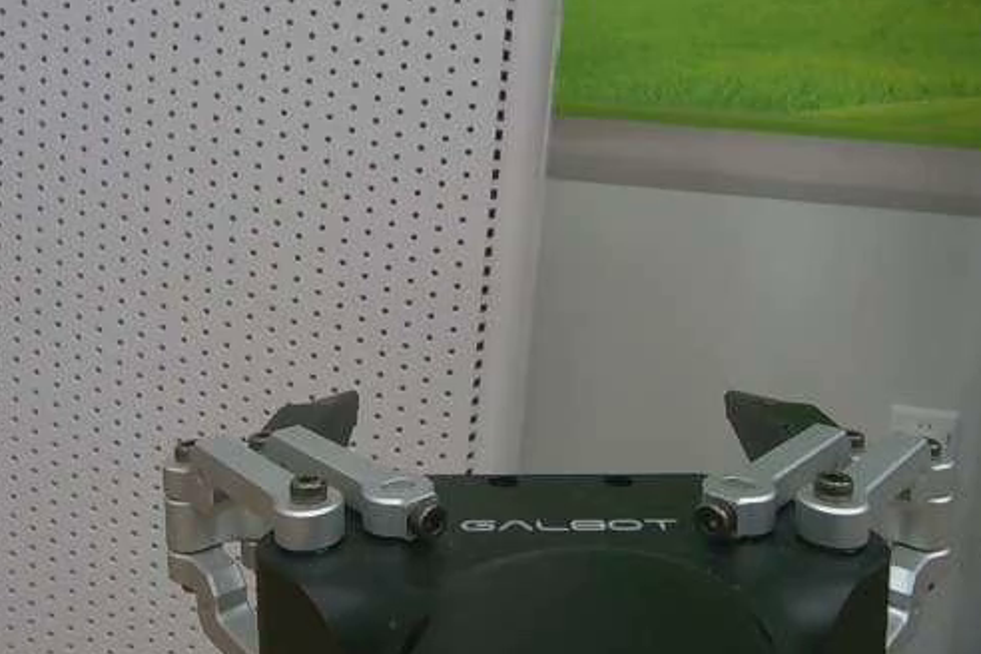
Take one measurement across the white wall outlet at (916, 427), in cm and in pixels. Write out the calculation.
Actual size ≈ 8.2 cm
Edge pixels: (892, 425), (957, 433)
Size in pixels = √((957 − 892)² + (433 − 425)²) = 65 px
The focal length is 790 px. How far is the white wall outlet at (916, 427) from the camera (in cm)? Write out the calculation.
Distance = focal length × actual size / size in pixels = 790 × 8.2 / 65 = 99.7 cm
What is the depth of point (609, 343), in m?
1.073
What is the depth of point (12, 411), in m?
0.606
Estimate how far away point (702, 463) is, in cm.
107.2
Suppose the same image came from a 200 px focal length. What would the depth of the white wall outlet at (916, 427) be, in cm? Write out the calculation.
Distance = focal length × actual size / size in pixels = 200 × 8.2 / 65 = 25.2 cm
